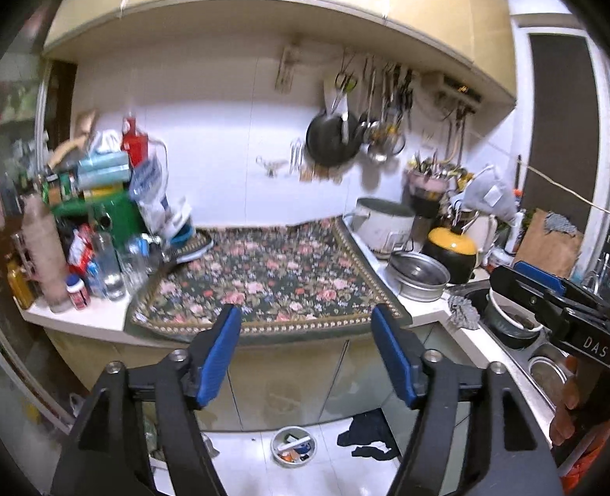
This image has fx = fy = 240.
### which is nearer, pixel (469, 339) or the crumpled dark cloth at (366, 435)
In the depth comparison of pixel (469, 339) and the crumpled dark cloth at (366, 435), the closer one is pixel (469, 339).

### Of the two, the floral mat at (263, 280) and the black pan at (331, 139), which one is farther back?
Checking the floral mat at (263, 280) against the black pan at (331, 139), the farther from the camera turns out to be the black pan.

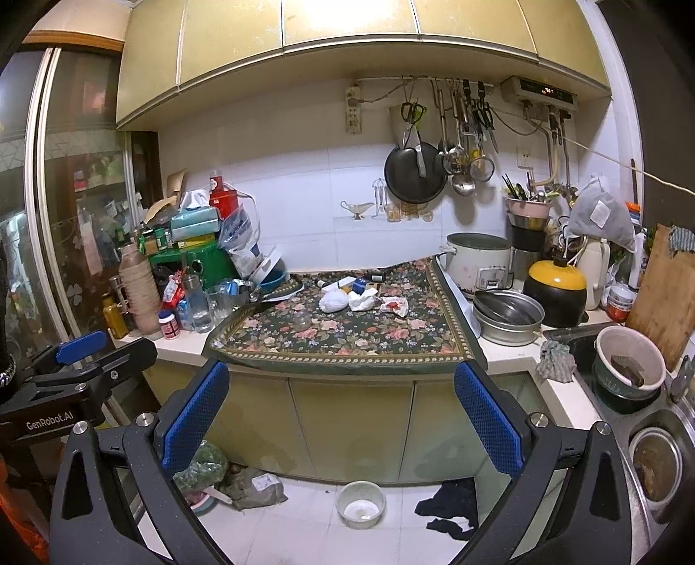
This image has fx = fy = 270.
### which is nearer, pixel (308, 196) or the tissue at (394, 305)
In the depth comparison of pixel (308, 196) and the tissue at (394, 305), the closer one is the tissue at (394, 305).

### Of the two, the wrapper at (362, 300) and pixel (344, 266), which one is farther back?
Checking the wrapper at (362, 300) against pixel (344, 266), the farther from the camera turns out to be pixel (344, 266).

